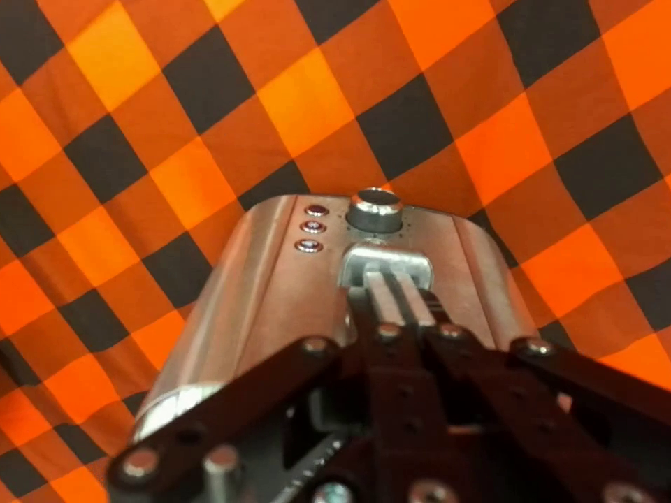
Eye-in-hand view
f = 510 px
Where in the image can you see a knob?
(x=374, y=210)

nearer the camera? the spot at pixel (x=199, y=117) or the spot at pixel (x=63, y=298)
The spot at pixel (x=199, y=117) is the nearer one.

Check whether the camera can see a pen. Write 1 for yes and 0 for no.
0

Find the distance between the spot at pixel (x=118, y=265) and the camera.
Its depth is about 31.7 centimetres.

